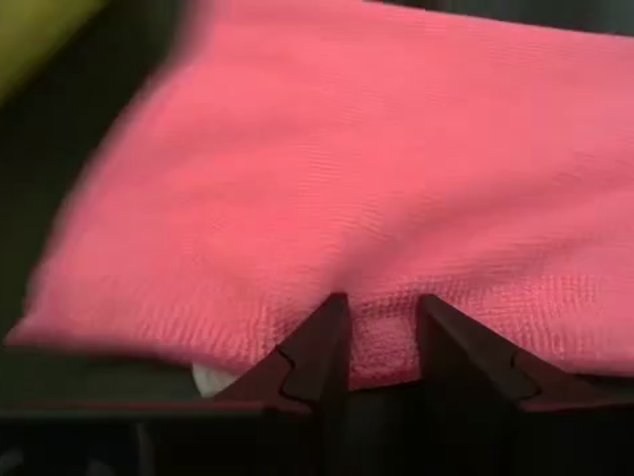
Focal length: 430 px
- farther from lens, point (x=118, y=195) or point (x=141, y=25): Point (x=141, y=25)
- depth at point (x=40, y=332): 4.4 in
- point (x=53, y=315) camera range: 4.5 in
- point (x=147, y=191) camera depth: 5.1 in
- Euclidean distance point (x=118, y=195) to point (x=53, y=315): 1.5 in
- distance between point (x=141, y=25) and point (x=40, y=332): 4.4 in
